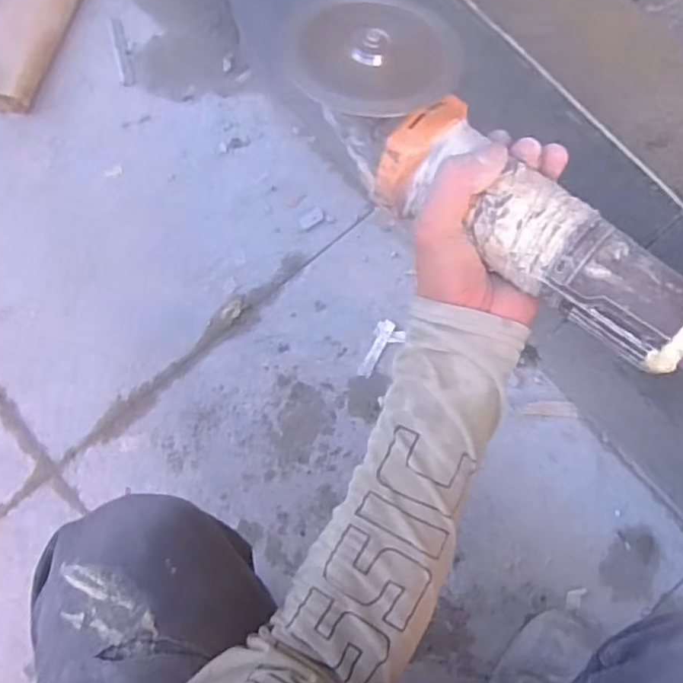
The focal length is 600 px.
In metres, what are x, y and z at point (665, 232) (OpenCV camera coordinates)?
(0.218, -0.072, 0.399)

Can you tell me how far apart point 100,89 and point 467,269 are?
2.438 feet

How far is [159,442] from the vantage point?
76.4 centimetres

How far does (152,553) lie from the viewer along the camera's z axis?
1.124 feet

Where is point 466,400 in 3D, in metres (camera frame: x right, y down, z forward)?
(0.076, 0.037, 0.359)

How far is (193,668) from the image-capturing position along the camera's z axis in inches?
13.14

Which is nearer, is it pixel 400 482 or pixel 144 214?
pixel 400 482

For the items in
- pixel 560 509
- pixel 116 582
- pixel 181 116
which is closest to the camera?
pixel 116 582

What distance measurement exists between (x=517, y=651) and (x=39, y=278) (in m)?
0.755

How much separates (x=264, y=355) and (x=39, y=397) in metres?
0.290

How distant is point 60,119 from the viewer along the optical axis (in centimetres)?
88.6

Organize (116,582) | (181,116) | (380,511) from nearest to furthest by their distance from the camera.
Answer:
1. (116,582)
2. (380,511)
3. (181,116)

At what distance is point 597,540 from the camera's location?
701 mm

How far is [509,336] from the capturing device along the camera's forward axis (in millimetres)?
360

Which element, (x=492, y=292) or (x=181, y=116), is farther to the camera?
(x=181, y=116)

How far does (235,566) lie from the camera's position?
37.7 centimetres

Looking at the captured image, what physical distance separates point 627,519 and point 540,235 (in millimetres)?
517

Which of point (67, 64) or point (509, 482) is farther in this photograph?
point (67, 64)

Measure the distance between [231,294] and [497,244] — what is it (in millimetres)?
512

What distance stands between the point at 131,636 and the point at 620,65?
0.477m

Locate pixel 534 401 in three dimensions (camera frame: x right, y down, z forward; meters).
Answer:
(0.243, 0.078, 0.741)

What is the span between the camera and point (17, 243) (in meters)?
0.845

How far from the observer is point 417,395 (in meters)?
0.369
